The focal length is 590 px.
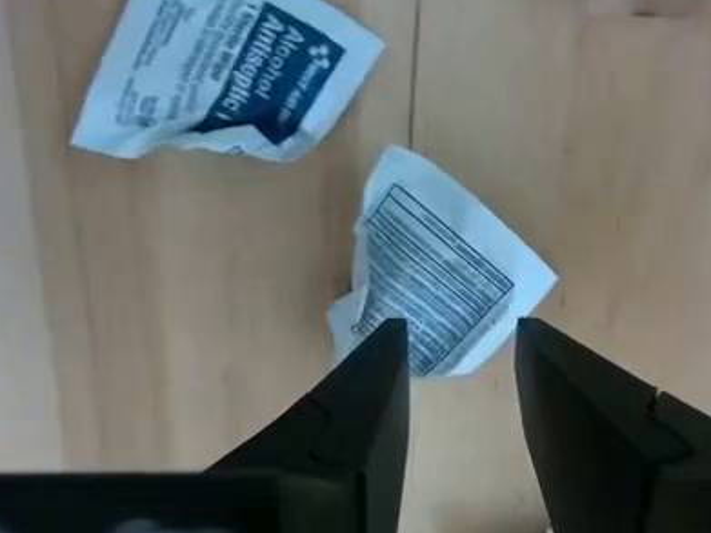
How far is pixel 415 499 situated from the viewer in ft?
0.467

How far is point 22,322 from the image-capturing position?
143 mm

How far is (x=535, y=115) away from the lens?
0.392 feet

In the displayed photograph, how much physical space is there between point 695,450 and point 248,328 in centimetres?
9.9

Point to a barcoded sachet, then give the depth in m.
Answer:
[435, 290], 0.125 m

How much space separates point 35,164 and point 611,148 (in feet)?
0.404

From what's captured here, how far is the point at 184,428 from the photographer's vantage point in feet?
0.475

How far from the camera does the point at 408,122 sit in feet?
0.403

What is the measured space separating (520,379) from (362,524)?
0.047 metres

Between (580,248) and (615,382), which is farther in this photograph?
(580,248)

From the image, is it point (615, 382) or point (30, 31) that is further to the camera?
point (30, 31)

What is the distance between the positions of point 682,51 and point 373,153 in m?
0.067

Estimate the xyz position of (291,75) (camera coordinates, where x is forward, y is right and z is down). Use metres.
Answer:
(0.120, -0.012, -0.038)

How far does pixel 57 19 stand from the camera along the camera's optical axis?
126mm

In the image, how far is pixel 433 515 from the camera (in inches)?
5.62

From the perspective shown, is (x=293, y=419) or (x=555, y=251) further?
(x=555, y=251)

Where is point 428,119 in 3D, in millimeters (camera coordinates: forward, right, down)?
(122, 15, -31)

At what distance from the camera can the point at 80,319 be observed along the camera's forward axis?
14.1cm
